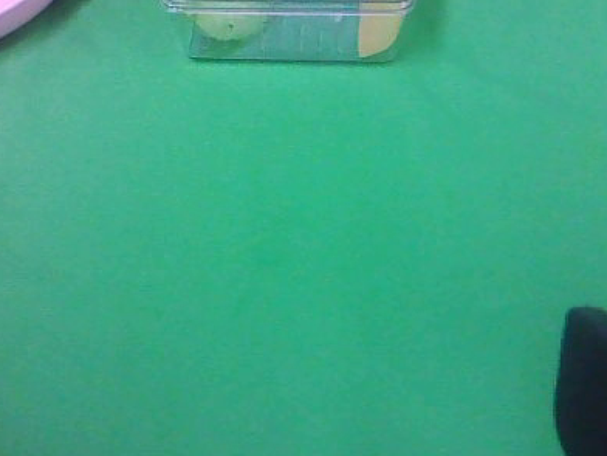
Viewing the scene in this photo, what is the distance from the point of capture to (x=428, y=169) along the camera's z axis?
0.382 metres

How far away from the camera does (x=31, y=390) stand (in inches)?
13.28

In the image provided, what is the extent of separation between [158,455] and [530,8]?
30.2cm

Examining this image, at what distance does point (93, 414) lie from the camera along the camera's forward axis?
1.086 feet

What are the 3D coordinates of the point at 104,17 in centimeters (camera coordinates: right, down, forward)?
(-11.7, -12.3, 44.4)

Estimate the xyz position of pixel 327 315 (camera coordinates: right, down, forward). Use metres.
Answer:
(0.010, 0.038, 0.347)

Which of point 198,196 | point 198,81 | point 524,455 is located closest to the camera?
point 524,455

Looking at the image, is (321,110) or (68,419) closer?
(68,419)

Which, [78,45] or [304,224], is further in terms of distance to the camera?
[78,45]

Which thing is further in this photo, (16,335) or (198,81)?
(198,81)

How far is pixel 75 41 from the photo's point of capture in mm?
436

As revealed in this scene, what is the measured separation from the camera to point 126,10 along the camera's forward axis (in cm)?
44.6

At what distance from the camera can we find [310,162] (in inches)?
15.26

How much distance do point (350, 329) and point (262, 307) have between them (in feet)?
0.133

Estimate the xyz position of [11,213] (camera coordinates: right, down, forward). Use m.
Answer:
(-0.146, -0.007, 0.381)

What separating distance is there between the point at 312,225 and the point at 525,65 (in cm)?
14.7

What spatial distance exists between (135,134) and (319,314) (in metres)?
0.140

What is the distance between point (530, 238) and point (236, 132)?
153 mm

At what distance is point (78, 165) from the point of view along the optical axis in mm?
393

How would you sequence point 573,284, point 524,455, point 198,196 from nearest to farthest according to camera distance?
point 524,455
point 573,284
point 198,196

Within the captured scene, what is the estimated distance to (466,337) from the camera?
340 mm

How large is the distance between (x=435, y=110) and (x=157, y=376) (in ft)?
0.625

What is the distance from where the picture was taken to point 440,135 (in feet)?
1.284
